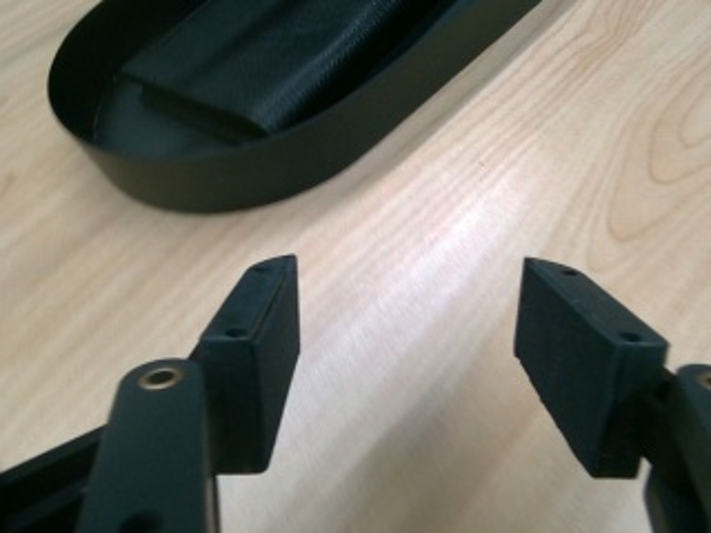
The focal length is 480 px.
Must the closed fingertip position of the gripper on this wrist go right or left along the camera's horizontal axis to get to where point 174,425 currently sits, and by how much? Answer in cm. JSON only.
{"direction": "left", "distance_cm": 3.3}

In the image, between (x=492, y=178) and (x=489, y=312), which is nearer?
(x=489, y=312)

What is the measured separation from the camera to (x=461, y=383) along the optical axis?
13.9 centimetres

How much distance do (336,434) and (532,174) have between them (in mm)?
115

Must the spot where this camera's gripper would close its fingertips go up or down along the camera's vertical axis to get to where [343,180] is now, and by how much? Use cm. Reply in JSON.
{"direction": "up", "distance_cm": 4.1}

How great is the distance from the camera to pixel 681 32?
0.205 meters

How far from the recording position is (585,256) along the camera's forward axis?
0.507 ft

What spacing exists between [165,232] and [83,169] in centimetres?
6.3

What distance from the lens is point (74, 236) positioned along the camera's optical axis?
0.638ft

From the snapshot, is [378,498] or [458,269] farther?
[458,269]

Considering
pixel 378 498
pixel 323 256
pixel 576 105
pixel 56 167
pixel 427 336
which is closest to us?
pixel 378 498

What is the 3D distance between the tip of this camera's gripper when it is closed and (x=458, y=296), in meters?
0.046

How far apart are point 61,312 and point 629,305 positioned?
0.629 feet

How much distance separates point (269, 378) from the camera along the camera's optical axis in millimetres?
80

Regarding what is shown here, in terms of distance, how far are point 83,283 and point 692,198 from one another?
21.8cm

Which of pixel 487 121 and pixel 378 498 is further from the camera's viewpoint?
pixel 487 121

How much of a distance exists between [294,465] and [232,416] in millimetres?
68

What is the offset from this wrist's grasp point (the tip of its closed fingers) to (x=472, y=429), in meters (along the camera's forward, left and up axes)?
(0.018, -0.021, -0.037)

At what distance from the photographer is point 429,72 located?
0.194 meters

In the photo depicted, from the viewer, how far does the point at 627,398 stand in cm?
7.0

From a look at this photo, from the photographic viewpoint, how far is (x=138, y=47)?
0.806ft

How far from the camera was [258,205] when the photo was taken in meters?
0.186

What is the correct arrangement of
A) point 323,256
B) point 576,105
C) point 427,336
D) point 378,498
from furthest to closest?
point 576,105
point 323,256
point 427,336
point 378,498

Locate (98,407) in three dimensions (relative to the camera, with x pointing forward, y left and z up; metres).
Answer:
(0.152, 0.081, -0.045)

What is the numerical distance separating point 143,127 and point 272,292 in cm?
17.3

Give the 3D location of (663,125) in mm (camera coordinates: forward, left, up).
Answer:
(178, -116, 53)

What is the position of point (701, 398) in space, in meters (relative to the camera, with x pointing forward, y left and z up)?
(0.061, -0.045, -0.017)
